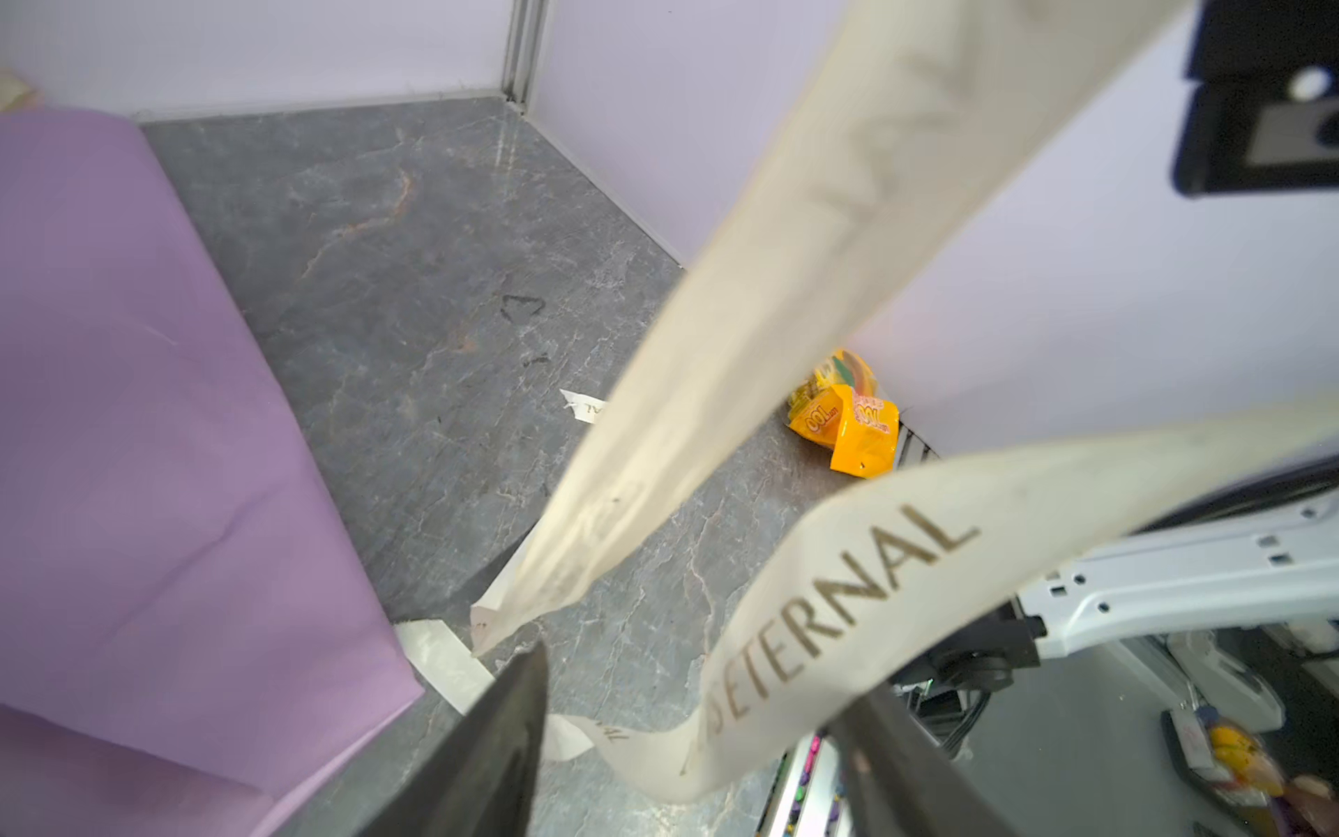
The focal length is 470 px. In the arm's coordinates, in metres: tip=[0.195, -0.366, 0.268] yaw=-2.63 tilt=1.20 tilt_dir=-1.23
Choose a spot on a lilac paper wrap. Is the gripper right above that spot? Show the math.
Lilac paper wrap: pixel (145, 434)
Going straight down, the gripper lands at: (673, 684)
Gap right in the picture ~ -0.214 m
Gap up in the picture ~ 0.131 m
Picture right, in the arm's axes = (cos(yaw), sin(yaw)) = (cos(-2.63), sin(-2.63)) = (-0.872, -0.490)
Picture up, in the arm's axes = (-sin(yaw), cos(yaw)) = (0.490, -0.872)
Move = gap right * picture right + gap up * picture up = -0.214 * (-0.872, -0.490) + 0.131 * (0.490, -0.872) = (0.251, -0.009) m
Goal = tip + move = (0.195, -0.366) + (0.251, -0.009) = (0.446, -0.375) m
Distance to move = sqrt(0.251**2 + (-0.009)**2) = 0.251 m
Lined up (within 0.02 m)? 0.251 >= 0.02, so no
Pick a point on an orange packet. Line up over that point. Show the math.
Orange packet: pixel (848, 420)
Going straight down, the gripper lands at: (673, 684)
Gap right in the picture ~ 0.274 m
Gap up in the picture ~ 0.281 m
Picture right, in the arm's axes = (cos(yaw), sin(yaw)) = (cos(-2.63), sin(-2.63)) = (-0.872, -0.490)
Picture up, in the arm's axes = (-sin(yaw), cos(yaw)) = (0.490, -0.872)
Move = gap right * picture right + gap up * picture up = 0.274 * (-0.872, -0.490) + 0.281 * (0.490, -0.872) = (-0.101, -0.379) m
Goal = tip + move = (0.195, -0.366) + (-0.101, -0.379) = (0.094, -0.745) m
Distance to move = sqrt((-0.101)**2 + (-0.379)**2) = 0.392 m
Already lined up (within 0.02 m)? 0.392 >= 0.02, so no
